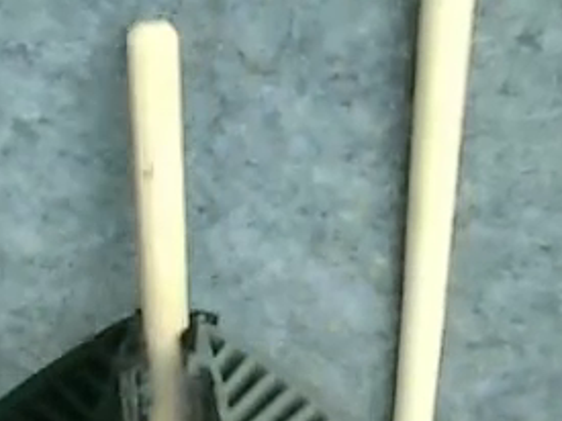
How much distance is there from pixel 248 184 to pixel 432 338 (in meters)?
0.03

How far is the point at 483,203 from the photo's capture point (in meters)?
0.12

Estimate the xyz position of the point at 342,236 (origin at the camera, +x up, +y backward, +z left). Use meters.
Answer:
(-0.003, -0.124, -0.008)

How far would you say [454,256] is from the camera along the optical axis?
0.12 m

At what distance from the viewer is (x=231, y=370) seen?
0.380ft

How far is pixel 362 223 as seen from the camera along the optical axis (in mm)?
122

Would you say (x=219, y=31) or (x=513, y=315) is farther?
(x=513, y=315)

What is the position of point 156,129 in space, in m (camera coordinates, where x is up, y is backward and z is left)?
(0.010, -0.112, 0.015)

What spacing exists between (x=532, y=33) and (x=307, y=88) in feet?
0.09

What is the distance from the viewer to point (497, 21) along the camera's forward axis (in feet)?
0.35

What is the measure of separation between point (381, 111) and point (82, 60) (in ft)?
0.12

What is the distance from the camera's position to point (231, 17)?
107 mm

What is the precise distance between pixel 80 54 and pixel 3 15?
1.0 centimetres

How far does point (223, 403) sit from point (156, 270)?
0.02m

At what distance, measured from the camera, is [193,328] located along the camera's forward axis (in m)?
0.13

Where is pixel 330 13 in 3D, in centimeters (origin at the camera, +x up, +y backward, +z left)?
(2.3, -10.7, -0.6)

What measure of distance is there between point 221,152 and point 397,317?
3.6 cm

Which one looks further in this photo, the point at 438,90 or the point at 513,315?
the point at 513,315

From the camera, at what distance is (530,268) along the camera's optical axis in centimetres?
12.6

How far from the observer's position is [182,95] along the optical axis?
4.43 inches

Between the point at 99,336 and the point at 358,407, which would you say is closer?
the point at 99,336
